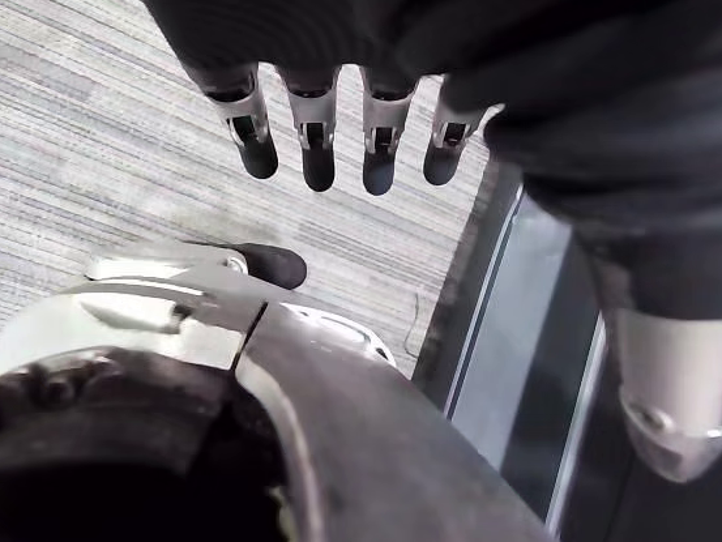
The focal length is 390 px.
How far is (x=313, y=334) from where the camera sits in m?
0.142

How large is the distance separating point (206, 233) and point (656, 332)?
56.1 centimetres

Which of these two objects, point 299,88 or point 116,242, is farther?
point 116,242

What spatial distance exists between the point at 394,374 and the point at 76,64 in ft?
1.996

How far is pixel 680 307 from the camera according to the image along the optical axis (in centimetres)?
7.0

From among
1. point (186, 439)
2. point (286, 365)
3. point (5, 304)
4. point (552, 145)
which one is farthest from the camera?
point (5, 304)

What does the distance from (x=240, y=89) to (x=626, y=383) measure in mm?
123

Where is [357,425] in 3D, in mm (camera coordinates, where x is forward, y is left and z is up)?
(100, 1, -39)

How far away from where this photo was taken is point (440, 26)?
0.202 feet

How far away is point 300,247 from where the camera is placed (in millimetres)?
599

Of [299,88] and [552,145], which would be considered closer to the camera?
[552,145]

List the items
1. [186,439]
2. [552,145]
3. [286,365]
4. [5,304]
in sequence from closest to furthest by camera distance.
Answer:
1. [552,145]
2. [186,439]
3. [286,365]
4. [5,304]

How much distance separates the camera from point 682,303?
0.069m

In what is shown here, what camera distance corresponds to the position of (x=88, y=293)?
0.144m

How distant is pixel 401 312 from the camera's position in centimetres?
64.6

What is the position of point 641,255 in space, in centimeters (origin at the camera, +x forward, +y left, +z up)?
(6.8, -4.8, 0.3)

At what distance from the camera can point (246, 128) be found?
0.434 feet

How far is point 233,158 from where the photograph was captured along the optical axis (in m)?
0.569

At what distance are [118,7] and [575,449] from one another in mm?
863

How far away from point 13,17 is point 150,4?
0.638 metres

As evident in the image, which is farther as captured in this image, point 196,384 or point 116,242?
point 116,242

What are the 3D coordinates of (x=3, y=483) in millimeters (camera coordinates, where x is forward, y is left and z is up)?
(73, 67, -40)

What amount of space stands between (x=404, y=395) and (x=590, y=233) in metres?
0.078
